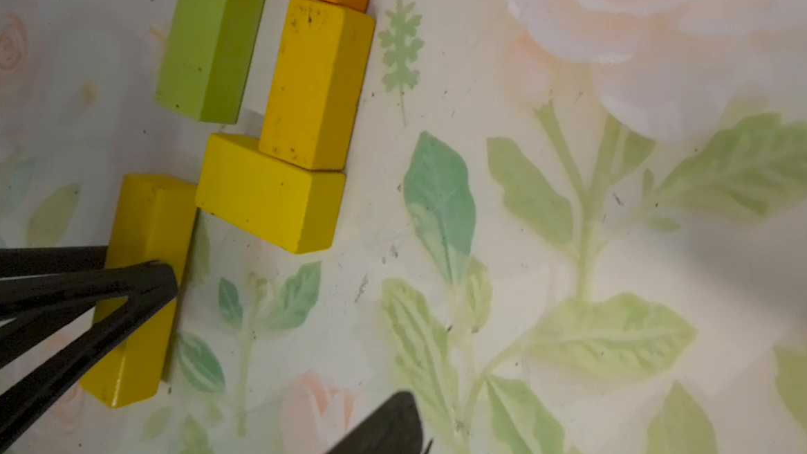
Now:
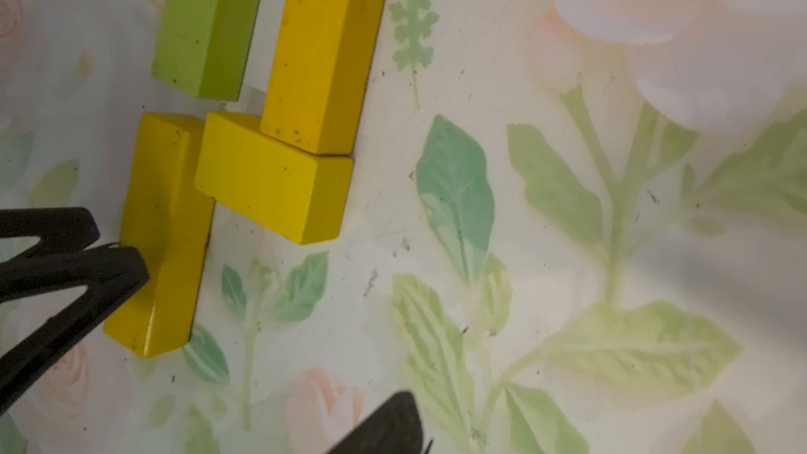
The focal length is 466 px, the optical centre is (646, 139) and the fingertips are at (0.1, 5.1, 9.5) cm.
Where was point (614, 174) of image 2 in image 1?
[582, 180]
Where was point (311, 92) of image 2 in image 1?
[307, 113]
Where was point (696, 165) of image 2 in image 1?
[654, 169]
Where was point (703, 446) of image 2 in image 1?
[666, 424]
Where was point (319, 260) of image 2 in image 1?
[313, 269]
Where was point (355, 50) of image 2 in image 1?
[347, 74]
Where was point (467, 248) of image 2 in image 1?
[450, 253]
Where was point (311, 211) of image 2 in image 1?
[306, 222]
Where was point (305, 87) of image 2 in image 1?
[301, 109]
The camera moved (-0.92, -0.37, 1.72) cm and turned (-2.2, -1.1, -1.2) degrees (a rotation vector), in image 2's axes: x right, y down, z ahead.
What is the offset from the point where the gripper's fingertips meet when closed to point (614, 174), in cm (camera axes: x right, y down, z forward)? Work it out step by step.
Match in image 1: (582, 180)
Lens distortion: small
Without the rotation = (582, 180) rotated by (2.2, 1.1, 1.2) degrees = (591, 161)
Disparity in x = 591 - 614 = -23 px
Pixels from centre = 591 - 646 = -55 px
Depth = (focal length · move right - pixels from centre · move ahead) / disparity = (466 · (-0.92) - (-55) · 1.72) / (-23) = (-428.72 - (-94.6)) / (-23) = -334.12 / (-23) = 14.5 cm
Right of the camera = (x - centre x) · depth / focal length = (614 - 646) · 14.5 / 466 = -1.0 cm
Down from the camera = (y - centre y) · depth / focal length = (174 - 139) · 14.5 / 466 = 1.1 cm
Offset = (right, down, depth) - fingertips = (-1.0, 1.1, 14.5) - (0.1, 5.1, 9.5) = (-1.1, -4.0, 5.0) cm
Between the fingers? no
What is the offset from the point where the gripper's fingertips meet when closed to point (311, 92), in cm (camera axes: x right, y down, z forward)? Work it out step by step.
Match in image 1: (307, 113)
Lens distortion: small
Without the rotation = (307, 113) rotated by (2.2, 1.1, 1.2) degrees = (320, 89)
Disparity in x = 320 - 311 = 9 px, too small to triangulate
Depth by eye ≈ 16.4 cm
Right of the camera = (x - centre x) · depth / focal length = (311 - 646) · 16.4 / 466 = -11.8 cm
Down from the camera = (y - centre y) · depth / focal length = (92 - 139) · 16.4 / 466 = -1.7 cm
Offset = (right, down, depth) - fingertips = (-11.8, -1.7, 16.4) - (0.1, 5.1, 9.5) = (-11.9, -6.8, 6.9) cm
Between the fingers? no
